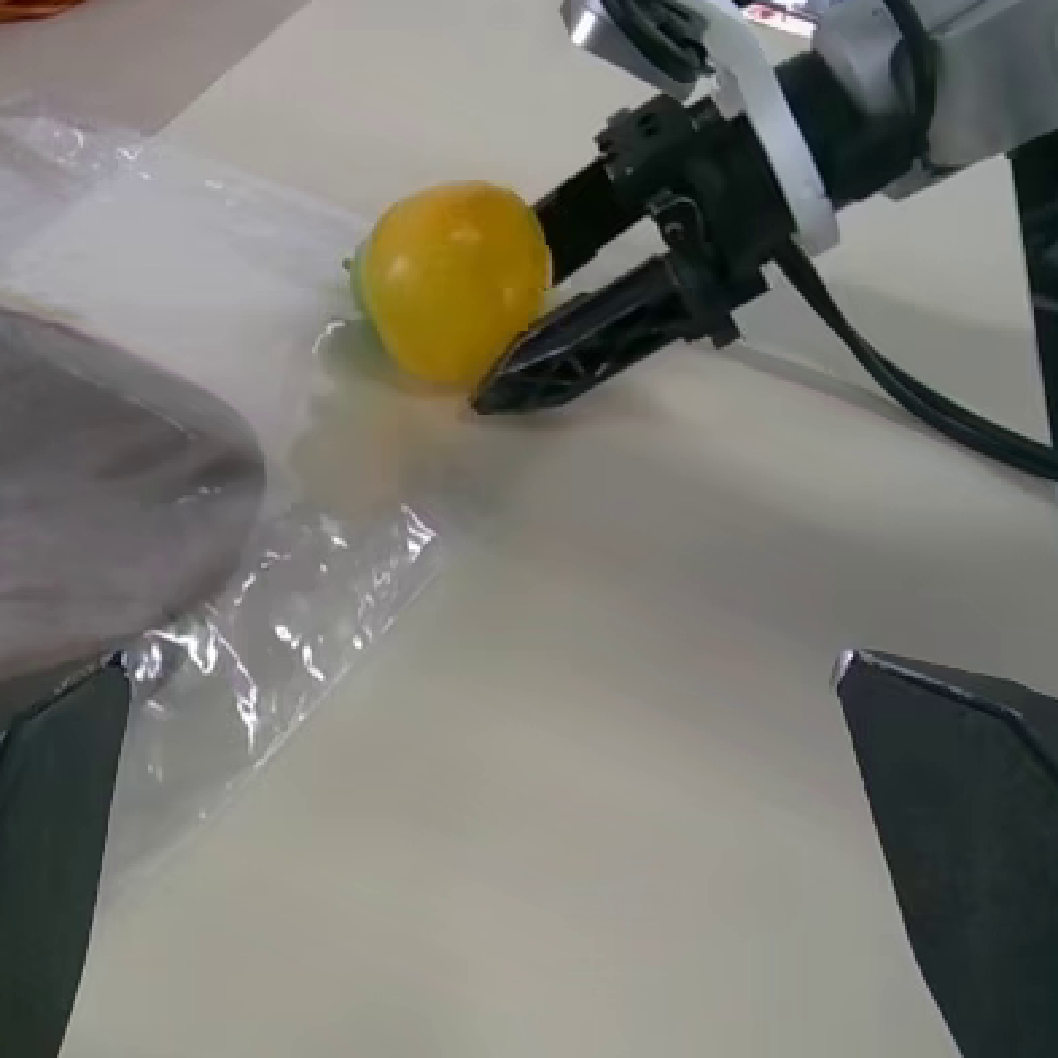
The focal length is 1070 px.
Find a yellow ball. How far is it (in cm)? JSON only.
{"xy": [448, 275], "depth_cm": 32.1}
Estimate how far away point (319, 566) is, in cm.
28.8
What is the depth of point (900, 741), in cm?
9.1
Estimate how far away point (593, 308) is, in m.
0.322
